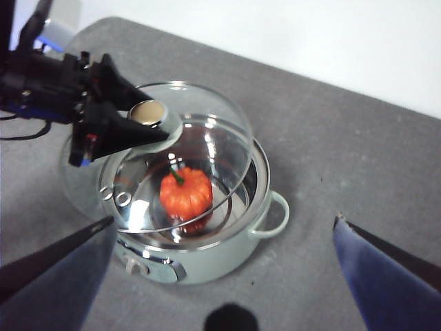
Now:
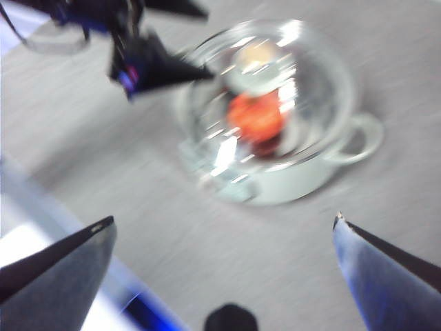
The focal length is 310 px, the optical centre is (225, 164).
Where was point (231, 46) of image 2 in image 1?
hidden
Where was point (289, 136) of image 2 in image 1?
[213, 215]
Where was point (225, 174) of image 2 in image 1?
[155, 254]
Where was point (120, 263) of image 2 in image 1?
out of view
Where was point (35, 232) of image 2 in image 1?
out of view
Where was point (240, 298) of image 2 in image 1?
out of view
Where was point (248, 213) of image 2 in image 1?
[179, 294]
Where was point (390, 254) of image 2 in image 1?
on the gripper
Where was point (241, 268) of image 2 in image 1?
out of view
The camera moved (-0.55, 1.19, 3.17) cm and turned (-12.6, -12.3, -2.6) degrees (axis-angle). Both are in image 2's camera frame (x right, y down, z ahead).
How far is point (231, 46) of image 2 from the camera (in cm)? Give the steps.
Same point in image 1: hidden, so can't triangulate
Depth: about 44.4 cm
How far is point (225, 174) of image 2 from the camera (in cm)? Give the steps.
Same point in image 1: (155, 254)
Lens distortion: small
Corrected for the turn = (155, 254) rotated by (12.6, 12.3, 2.6) degrees = (222, 180)
Parallax in y = 180 - 174 = 6 px, too small to triangulate
Depth: about 37.6 cm
